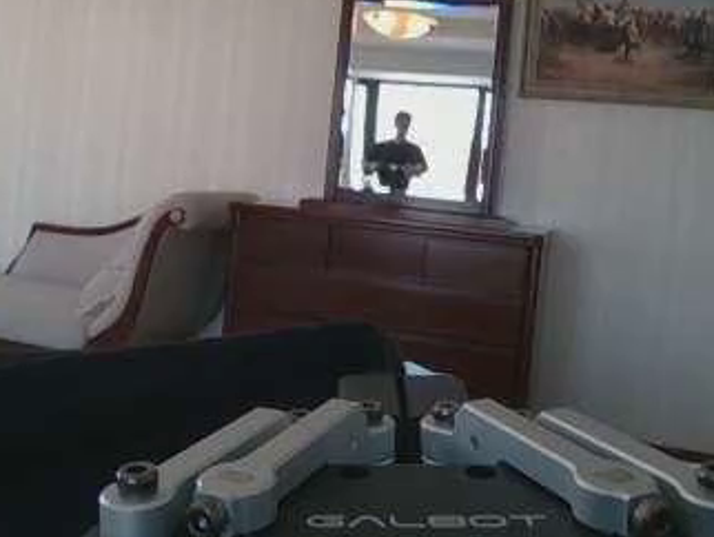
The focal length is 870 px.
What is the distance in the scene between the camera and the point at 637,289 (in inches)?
131.57

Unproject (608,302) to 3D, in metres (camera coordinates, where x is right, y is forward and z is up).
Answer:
(0.968, 3.376, -0.128)

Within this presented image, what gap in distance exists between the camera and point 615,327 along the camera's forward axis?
338.0cm

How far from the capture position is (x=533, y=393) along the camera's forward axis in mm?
3442

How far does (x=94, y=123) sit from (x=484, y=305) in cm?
202.8

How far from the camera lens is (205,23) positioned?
12.216 feet

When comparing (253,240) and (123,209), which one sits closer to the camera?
(253,240)

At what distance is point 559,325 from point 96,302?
1.784m

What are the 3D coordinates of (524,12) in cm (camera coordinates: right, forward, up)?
(65.7, 334.1, 100.9)

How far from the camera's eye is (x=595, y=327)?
11.159 ft

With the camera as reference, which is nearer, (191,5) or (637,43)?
(637,43)

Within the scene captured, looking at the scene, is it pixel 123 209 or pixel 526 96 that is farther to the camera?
pixel 123 209

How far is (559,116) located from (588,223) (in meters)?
0.429

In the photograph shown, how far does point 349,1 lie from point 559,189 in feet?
3.745

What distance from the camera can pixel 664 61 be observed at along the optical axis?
322.3 cm

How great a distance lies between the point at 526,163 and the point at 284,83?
1.072m

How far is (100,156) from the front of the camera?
12.859 feet

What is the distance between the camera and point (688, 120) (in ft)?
10.593

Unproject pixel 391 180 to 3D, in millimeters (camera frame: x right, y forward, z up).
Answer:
(137, 3530, 361)

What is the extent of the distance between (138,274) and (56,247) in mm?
975

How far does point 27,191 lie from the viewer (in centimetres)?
404.2
